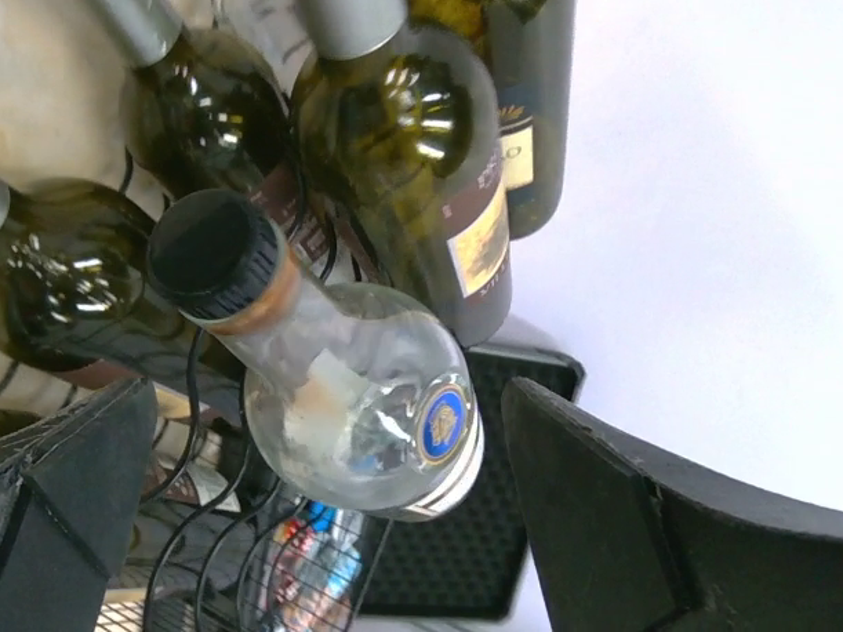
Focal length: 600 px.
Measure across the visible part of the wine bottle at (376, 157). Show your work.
Physical size ≈ 6.9 cm
Opposite edges: (304, 165), (498, 146)
Size in the image = √((498 − 304)² + (165 − 146)²) = 195 px
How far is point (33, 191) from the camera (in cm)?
20.9
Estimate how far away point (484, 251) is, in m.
0.256
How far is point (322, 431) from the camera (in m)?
0.196
